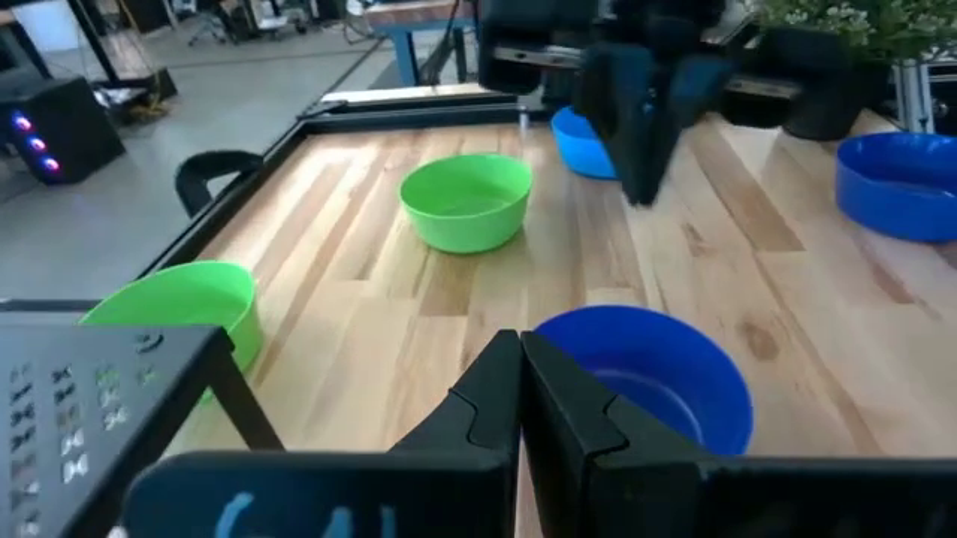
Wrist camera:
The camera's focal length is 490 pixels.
**Is the green mini bowl located at (464, 195) less than 8 cm wide from edge to edge? Answer yes or no.**
no

**the move from the green mini bowl located at (464, 195) to the blue mini bowl located at (583, 151) in camera left/right, up/down, forward/back?**
12 cm to the right, 5 cm up, 0 cm forward

